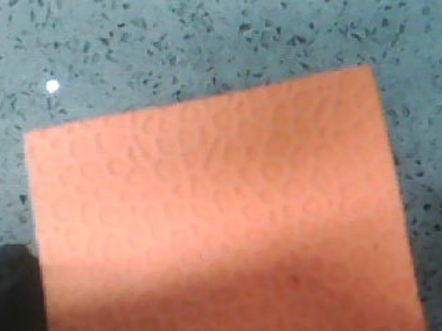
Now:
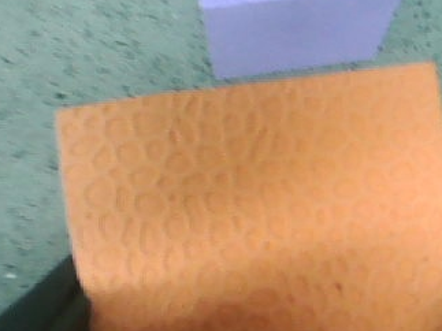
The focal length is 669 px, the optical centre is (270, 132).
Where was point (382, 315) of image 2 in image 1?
moved
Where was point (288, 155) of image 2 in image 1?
moved
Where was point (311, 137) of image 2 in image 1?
moved
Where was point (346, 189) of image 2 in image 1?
moved
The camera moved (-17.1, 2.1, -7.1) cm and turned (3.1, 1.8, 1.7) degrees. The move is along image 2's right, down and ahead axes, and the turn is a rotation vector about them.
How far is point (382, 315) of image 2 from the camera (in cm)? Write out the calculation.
In image 1: it moved, so can't triangulate
Depth by eye: about 9.8 cm
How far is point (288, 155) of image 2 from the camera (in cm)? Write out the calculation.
In image 1: it moved, so can't triangulate
Depth by eye: about 9.9 cm
